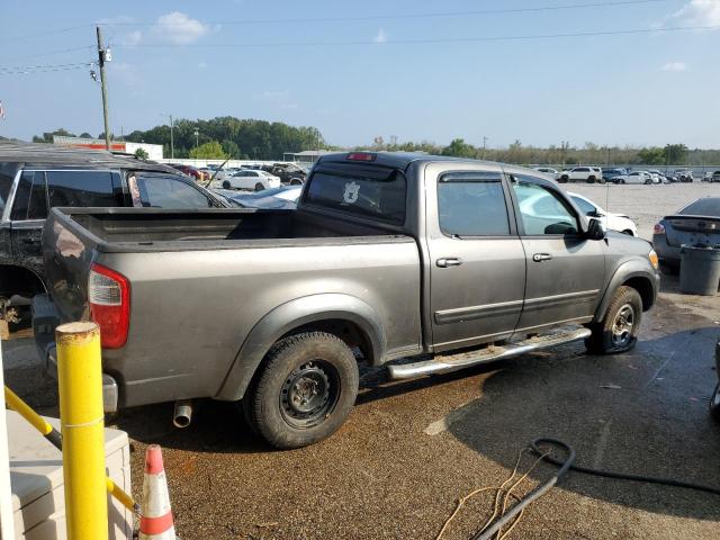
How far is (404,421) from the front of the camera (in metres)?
4.33

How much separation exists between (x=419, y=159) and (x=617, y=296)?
2668 millimetres

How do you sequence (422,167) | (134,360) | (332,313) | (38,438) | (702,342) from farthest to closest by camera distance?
(702,342), (422,167), (332,313), (134,360), (38,438)

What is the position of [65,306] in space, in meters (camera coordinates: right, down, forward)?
(-1.77, 0.22, 3.57)

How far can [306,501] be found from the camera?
129 inches

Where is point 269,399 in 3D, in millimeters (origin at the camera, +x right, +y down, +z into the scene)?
(-544, 781, 3562)

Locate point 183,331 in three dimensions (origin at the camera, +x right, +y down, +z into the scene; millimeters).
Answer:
(-944, 329, 3178)

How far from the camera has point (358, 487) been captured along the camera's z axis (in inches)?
135

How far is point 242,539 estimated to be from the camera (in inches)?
115

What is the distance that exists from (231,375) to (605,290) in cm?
373

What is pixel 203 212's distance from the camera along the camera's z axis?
196 inches

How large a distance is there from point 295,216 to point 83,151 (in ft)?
11.4

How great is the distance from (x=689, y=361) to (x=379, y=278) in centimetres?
394

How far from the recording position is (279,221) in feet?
17.9

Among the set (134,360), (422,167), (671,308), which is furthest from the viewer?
(671,308)

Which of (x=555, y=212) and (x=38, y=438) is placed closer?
(x=38, y=438)

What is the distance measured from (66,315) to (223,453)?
4.18 feet

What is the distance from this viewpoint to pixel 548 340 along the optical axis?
16.8 feet

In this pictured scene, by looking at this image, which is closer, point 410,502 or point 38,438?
point 38,438

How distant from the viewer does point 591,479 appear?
11.9 feet

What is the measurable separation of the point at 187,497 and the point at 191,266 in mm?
1268

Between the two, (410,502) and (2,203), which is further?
(2,203)

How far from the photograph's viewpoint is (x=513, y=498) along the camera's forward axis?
11.0ft
